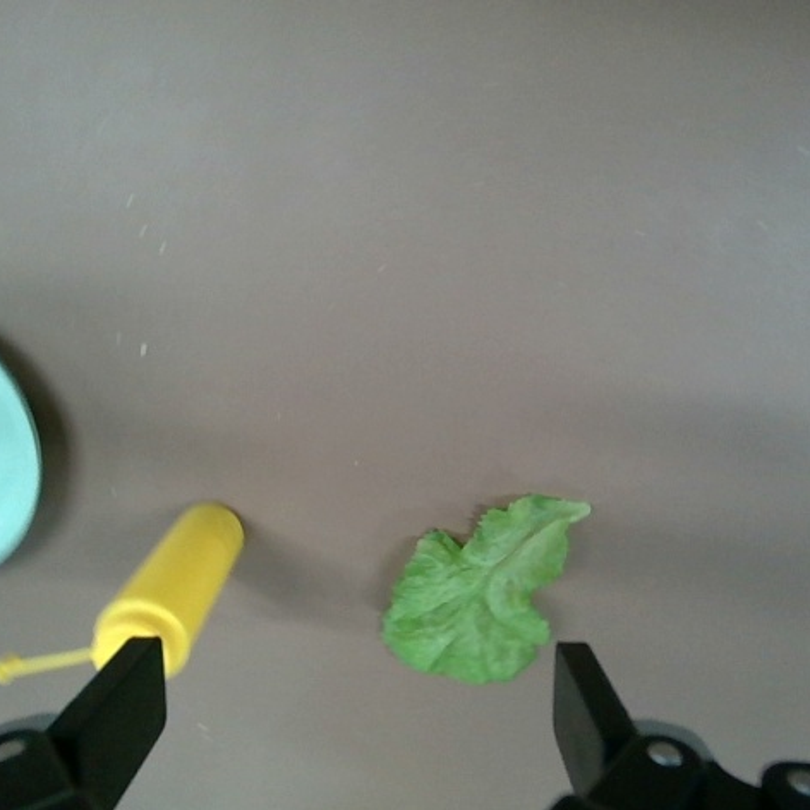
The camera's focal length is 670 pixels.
The lettuce leaf, left or right of the fingertips, and how much?
Options: left by 5 cm | right by 5 cm
-> right by 5 cm
Do you need to move left to be aligned with the yellow squeeze bottle at (167, 599)?
Options: No | Yes
-> Yes
Project the fingertip-to-lettuce leaf vector onto the approach axis: how long is it?
Options: 57 cm | 15 cm | 29 cm
-> 29 cm
